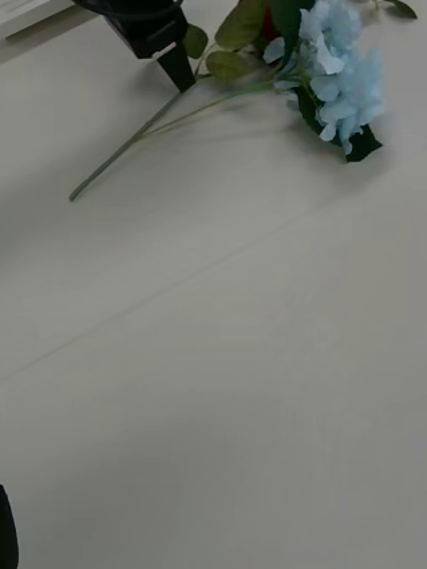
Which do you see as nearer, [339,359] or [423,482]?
[423,482]

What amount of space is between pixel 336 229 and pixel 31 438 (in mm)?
328

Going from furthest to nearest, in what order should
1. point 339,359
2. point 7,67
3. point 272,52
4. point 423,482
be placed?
1. point 7,67
2. point 272,52
3. point 339,359
4. point 423,482

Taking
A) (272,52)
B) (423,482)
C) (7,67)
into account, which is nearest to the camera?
(423,482)

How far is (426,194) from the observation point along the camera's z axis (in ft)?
1.60

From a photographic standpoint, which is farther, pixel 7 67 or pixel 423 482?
pixel 7 67

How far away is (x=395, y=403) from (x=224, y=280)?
182 mm

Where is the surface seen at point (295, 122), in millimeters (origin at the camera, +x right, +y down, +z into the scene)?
(89, -176, 556)

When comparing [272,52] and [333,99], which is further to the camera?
[272,52]

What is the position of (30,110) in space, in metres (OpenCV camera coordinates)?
(-0.228, -0.217, 0.646)

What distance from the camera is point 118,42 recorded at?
0.67 meters

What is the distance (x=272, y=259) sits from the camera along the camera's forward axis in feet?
1.61

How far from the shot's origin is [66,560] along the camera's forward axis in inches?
16.48

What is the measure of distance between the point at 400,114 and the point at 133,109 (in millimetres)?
305

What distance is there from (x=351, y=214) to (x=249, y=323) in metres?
0.14

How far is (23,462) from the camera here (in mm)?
457

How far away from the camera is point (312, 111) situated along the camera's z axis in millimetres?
512

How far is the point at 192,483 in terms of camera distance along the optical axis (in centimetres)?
42.3

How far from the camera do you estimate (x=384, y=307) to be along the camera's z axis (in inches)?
17.71

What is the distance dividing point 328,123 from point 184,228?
174 millimetres

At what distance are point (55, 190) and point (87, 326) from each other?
0.17 meters

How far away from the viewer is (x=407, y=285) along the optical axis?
45.4cm

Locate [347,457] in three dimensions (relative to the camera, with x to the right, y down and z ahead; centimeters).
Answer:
(10.2, 13.1, 40.7)
